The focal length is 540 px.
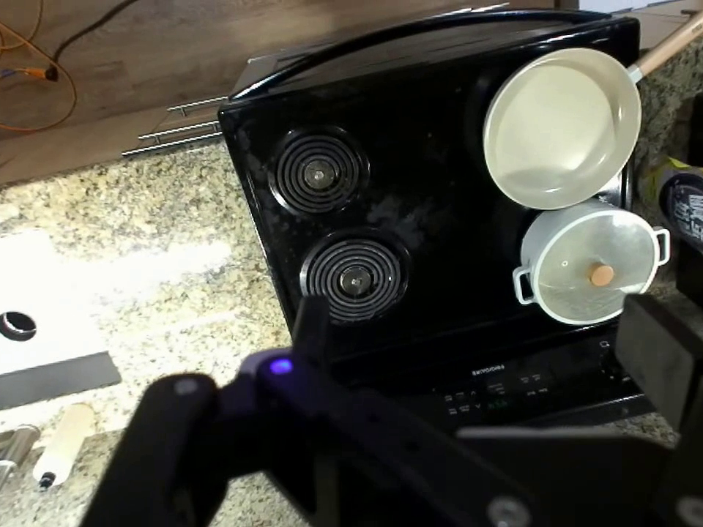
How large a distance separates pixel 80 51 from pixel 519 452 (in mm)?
1973

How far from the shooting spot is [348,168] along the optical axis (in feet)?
3.28

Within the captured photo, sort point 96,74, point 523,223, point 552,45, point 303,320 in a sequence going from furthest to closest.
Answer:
point 96,74, point 523,223, point 552,45, point 303,320

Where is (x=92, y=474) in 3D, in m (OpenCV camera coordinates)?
(-0.547, 0.449, 1.170)

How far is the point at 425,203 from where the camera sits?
1.06 meters

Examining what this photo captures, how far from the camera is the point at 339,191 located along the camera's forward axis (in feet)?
3.34

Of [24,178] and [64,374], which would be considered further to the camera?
[64,374]

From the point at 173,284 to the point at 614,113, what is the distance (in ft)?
3.04

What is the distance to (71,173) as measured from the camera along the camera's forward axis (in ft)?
3.31

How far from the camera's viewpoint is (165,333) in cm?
117.3

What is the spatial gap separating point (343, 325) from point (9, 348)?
829 mm

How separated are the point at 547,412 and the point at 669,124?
0.67m

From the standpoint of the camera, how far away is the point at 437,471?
0.08 meters

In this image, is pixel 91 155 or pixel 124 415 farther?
pixel 124 415

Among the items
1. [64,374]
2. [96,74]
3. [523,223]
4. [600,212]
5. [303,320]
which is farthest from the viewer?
[96,74]

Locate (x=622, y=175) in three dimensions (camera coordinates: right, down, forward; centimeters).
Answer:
(56.2, -18.3, 108.6)

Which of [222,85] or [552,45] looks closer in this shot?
[552,45]

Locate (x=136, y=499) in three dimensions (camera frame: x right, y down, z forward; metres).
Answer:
(-0.032, 0.035, 0.081)

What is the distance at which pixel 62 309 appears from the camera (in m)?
1.30

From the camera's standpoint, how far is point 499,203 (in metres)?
1.07

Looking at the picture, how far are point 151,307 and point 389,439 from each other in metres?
1.14

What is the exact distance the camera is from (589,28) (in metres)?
0.94

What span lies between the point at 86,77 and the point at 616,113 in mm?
1570
